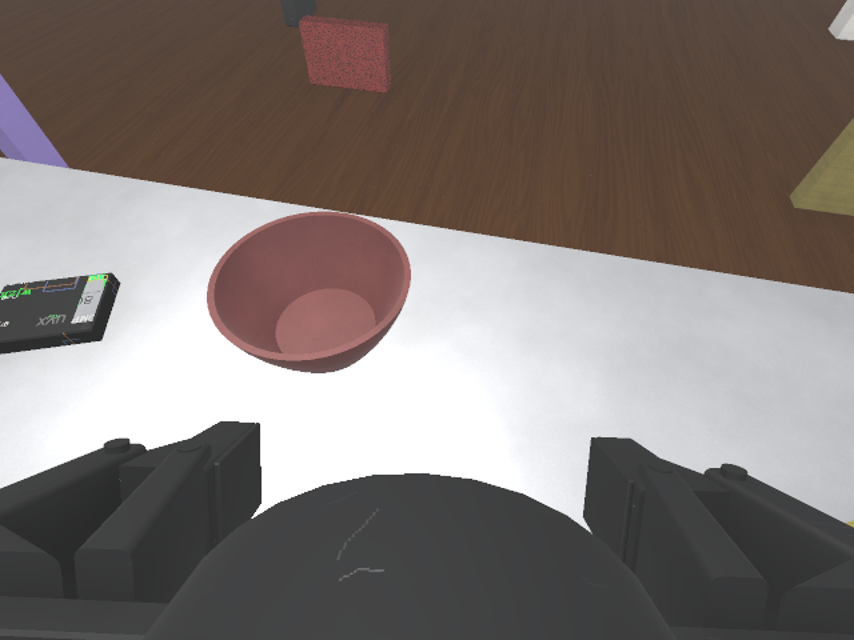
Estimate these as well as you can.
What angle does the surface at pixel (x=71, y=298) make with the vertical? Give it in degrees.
90°
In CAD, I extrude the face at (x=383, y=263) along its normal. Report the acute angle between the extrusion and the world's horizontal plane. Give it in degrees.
22°
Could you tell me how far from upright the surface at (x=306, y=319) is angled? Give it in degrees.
90°
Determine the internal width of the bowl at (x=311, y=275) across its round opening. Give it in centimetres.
8.4cm
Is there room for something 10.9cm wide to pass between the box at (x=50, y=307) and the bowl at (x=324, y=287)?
No
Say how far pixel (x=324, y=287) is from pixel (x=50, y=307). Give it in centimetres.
14.0cm
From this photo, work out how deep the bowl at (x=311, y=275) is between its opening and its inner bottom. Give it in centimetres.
3.8cm
